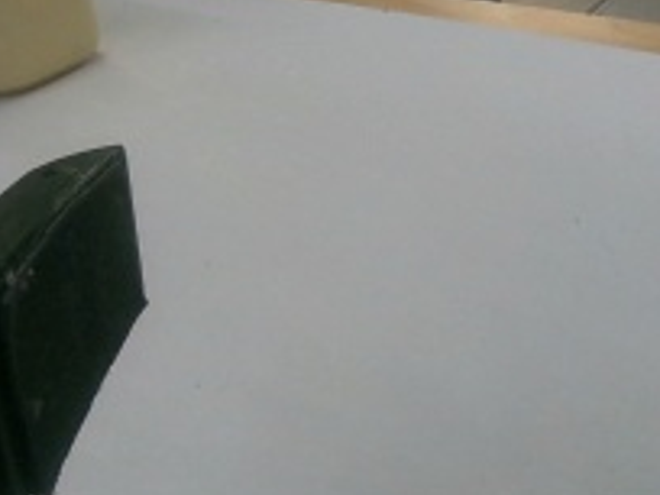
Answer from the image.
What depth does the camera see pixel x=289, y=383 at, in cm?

21.7 centimetres.

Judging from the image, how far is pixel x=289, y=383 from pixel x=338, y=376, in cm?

1.5 centimetres.

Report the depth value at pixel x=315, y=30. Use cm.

45.8 centimetres.

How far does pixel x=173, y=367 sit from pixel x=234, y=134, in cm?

15.3 centimetres.

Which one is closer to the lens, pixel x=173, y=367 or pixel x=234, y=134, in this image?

Pixel x=173, y=367.

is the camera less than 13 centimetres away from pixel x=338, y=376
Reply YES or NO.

NO.

